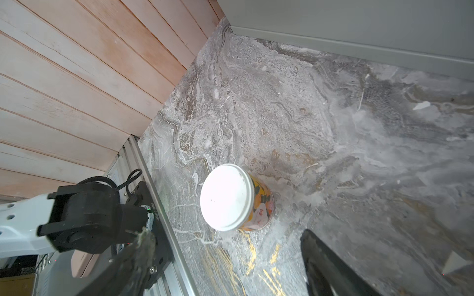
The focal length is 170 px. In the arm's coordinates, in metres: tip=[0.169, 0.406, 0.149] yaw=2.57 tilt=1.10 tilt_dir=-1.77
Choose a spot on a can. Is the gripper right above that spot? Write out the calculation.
Can: pixel (231, 197)
Where the gripper would land: (290, 241)
Offset right in the image ~ -0.030 m
Offset up in the image ~ 0.036 m
Image right, in the arm's axes = (cos(yaw), sin(yaw)) = (cos(2.57), sin(2.57)) = (-0.841, 0.541)
Image up, in the arm's axes = (-sin(yaw), cos(yaw)) = (-0.541, -0.841)
Move = offset right * image right + offset up * image up = -0.030 * (-0.841, 0.541) + 0.036 * (-0.541, -0.841) = (0.006, -0.047) m
Goal = tip + move = (0.169, 0.406) + (0.006, -0.047) = (0.175, 0.359) m
Distance to move = sqrt(0.006**2 + (-0.047)**2) = 0.047 m
Lined up (within 0.02 m)? 0.047 >= 0.02, so no
